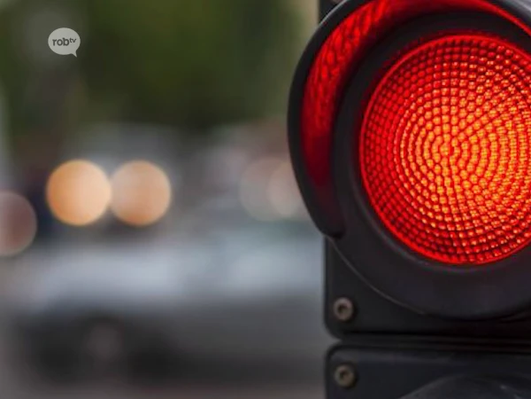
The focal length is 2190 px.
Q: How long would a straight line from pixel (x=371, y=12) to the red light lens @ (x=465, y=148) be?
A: ~0.1 metres
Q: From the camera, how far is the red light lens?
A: ~1.2 metres
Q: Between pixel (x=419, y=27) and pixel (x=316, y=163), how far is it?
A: ~0.1 metres
